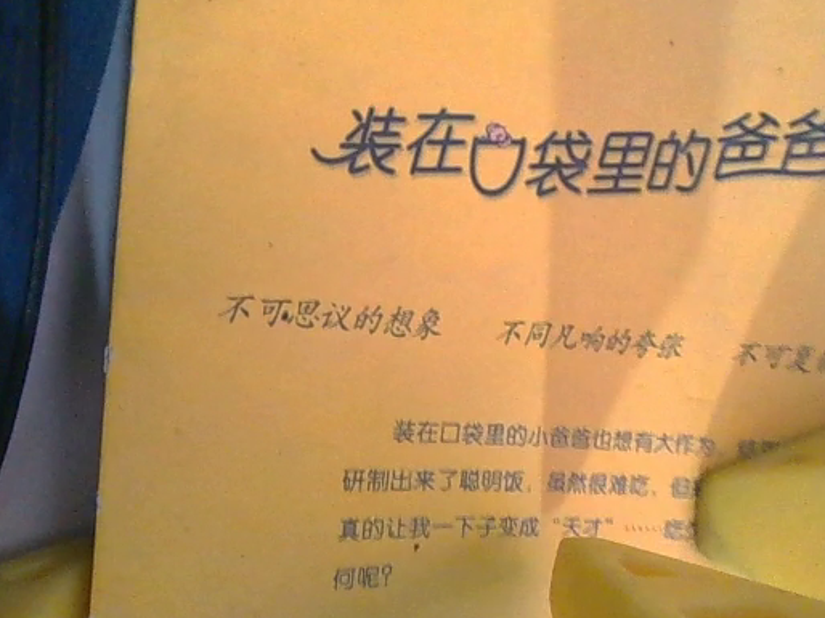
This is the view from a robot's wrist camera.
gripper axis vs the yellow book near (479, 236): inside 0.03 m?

No

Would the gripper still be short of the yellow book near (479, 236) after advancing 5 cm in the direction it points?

No

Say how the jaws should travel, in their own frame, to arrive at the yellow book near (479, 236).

0.021 m right; 0.044 m up; 0.022 m forward

